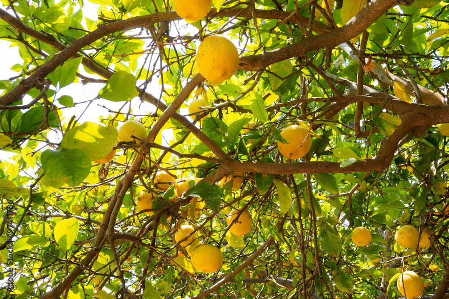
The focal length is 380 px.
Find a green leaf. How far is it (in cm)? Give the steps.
Position in the image: (91, 139)
Edge pixels: (62, 139), (116, 140)
Size in pixels = √((116 - 62)² + (140 - 139)²) = 54 px
Physical size ≈ 7.8 cm
Distance from the camera = focal length × physical size / size in pixels = 380 × 7.8 / 54 = 54.9 cm
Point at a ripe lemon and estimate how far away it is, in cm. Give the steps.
Position in the image: (217, 58)
Edge pixels: (213, 35), (220, 81)
Size in pixels = √((220 - 213)² + (81 - 35)²) = 47 px
Physical size ≈ 8.4 cm
Distance from the camera = focal length × physical size / size in pixels = 380 × 8.4 / 47 = 67.9 cm
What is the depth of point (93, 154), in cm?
54.8
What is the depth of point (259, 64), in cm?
74.4
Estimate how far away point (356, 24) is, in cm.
68.7
